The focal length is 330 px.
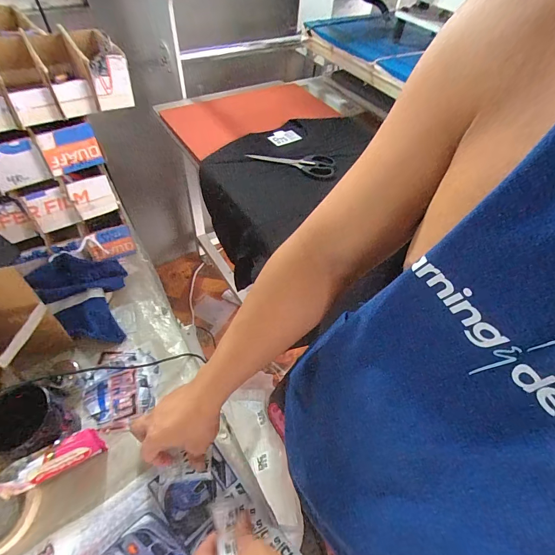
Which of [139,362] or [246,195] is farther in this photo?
[246,195]

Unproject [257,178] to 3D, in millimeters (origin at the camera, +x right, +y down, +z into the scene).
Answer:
(-40, -200, 662)

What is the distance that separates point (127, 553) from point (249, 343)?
0.293 metres

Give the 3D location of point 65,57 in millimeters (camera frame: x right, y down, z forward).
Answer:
(-385, -398, 594)

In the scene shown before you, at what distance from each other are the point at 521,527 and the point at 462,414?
0.198ft

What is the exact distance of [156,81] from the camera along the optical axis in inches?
41.31

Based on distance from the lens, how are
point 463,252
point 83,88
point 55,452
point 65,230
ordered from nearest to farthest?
point 463,252 → point 55,452 → point 83,88 → point 65,230

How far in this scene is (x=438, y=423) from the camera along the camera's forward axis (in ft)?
0.758

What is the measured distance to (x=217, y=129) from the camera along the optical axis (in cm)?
95.4

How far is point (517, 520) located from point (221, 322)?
4.404 feet

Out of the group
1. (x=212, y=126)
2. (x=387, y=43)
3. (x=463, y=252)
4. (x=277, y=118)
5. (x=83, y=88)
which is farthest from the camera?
(x=277, y=118)

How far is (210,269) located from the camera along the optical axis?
65.44 inches

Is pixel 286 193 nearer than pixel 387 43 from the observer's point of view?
Yes

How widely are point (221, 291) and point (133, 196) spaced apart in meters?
0.574

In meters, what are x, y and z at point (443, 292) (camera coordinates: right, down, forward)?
(0.102, 0.009, 0.202)

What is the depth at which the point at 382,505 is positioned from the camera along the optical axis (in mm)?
300

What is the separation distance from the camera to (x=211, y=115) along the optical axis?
0.904 meters

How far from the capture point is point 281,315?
13.73 inches

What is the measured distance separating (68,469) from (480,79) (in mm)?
582

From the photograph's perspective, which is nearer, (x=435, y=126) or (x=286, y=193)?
(x=435, y=126)

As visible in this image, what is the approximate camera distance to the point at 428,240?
21.5 centimetres

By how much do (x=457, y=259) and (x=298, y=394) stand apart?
32.2cm

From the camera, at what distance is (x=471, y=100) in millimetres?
177
